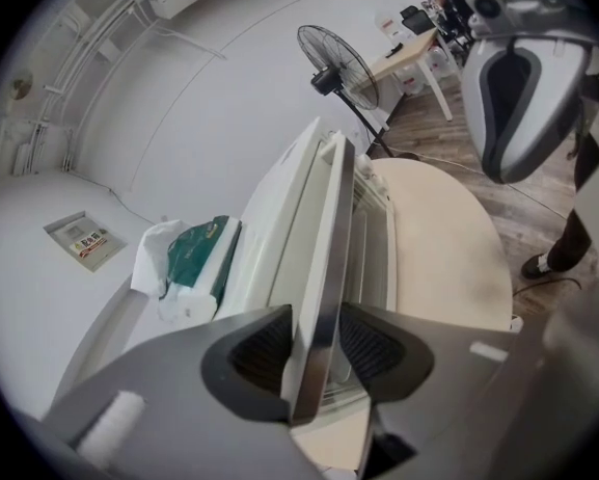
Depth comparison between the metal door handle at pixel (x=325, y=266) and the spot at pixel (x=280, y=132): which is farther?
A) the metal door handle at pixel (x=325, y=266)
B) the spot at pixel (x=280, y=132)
B) the spot at pixel (x=280, y=132)

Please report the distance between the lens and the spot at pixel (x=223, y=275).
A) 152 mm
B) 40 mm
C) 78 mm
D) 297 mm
A) 152 mm

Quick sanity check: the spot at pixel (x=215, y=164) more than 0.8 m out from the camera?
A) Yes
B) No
A) Yes

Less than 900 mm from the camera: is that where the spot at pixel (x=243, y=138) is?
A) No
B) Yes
A) No

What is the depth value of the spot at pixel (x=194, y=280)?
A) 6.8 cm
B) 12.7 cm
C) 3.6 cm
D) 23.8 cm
B) 12.7 cm

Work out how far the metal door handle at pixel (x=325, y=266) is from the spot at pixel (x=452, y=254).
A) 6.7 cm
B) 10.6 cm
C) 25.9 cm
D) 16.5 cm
C) 25.9 cm

